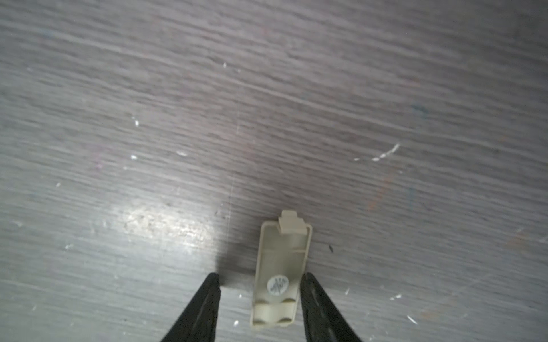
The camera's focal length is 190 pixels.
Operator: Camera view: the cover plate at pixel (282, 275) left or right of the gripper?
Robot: Right
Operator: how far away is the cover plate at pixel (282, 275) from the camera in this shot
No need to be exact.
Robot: 95 mm
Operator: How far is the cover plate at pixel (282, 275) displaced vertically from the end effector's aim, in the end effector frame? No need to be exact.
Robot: Up 2 mm
